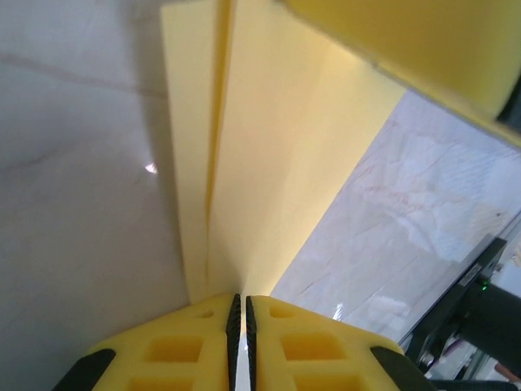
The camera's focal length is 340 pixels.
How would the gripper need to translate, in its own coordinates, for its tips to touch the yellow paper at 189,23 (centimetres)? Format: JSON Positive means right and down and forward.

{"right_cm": -0.9, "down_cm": -7.1, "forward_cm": -0.7}

